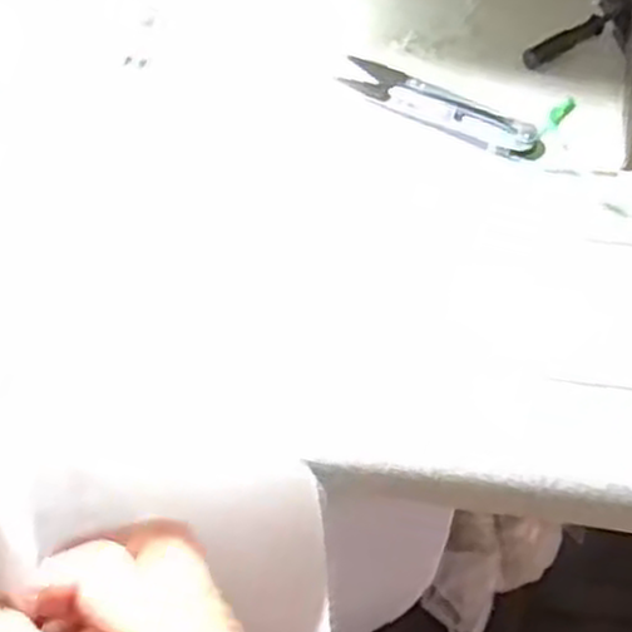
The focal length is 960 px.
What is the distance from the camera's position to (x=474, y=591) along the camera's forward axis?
0.508 m

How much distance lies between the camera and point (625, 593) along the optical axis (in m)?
0.912

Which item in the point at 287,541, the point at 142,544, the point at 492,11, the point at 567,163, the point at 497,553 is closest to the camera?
the point at 142,544

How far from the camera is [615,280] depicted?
0.373m

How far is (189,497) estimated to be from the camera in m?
0.315

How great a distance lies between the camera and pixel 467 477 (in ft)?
1.155

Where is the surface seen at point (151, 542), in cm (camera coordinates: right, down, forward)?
(-4.9, 6.7, 29.0)

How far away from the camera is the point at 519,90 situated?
430mm

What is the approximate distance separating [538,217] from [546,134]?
0.046m

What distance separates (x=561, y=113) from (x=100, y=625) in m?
0.289

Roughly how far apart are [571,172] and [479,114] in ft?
0.161

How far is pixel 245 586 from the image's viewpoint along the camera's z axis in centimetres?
31.3

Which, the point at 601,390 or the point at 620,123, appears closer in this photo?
the point at 601,390

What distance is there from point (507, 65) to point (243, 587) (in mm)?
264

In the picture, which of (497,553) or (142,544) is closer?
(142,544)

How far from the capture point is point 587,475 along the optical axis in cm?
34.6

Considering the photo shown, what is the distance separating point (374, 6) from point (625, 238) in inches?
6.76

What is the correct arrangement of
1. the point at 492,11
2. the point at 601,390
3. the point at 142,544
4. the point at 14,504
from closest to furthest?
the point at 14,504, the point at 142,544, the point at 601,390, the point at 492,11

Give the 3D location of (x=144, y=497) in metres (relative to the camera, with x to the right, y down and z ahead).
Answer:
(-0.055, 0.058, 0.311)

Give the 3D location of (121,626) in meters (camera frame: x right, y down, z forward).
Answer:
(-0.051, 0.081, 0.254)

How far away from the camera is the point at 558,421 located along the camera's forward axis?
352 millimetres

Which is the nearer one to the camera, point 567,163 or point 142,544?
point 142,544

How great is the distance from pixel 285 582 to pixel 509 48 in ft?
0.883
